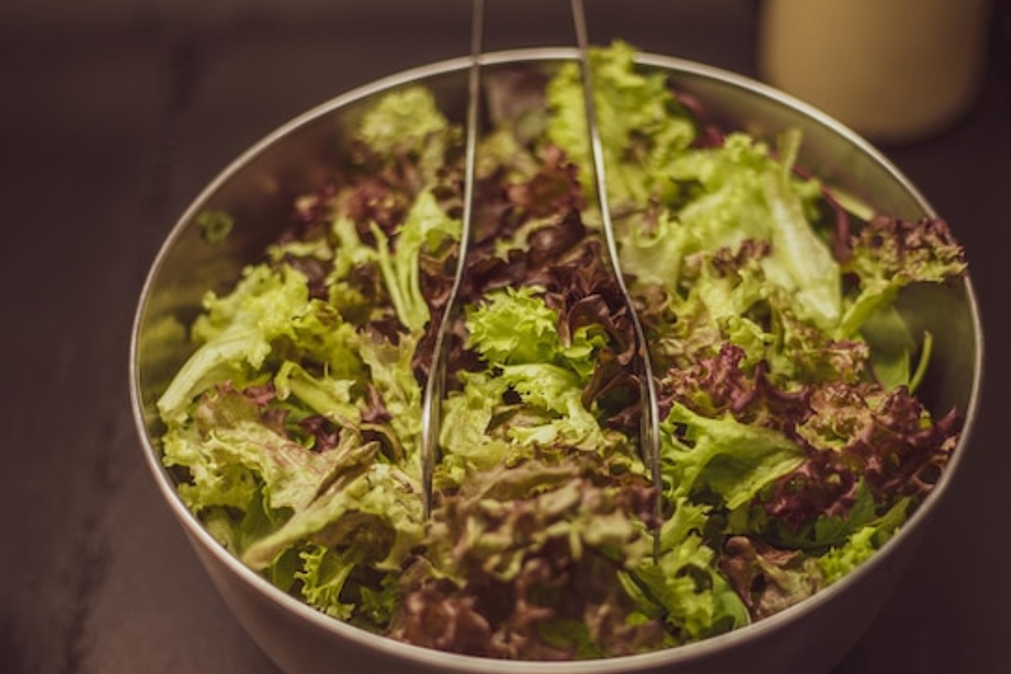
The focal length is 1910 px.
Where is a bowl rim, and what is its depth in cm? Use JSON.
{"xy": [539, 665], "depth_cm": 59.2}
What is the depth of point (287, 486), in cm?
67.2
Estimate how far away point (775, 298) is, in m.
0.730
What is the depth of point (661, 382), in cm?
70.0
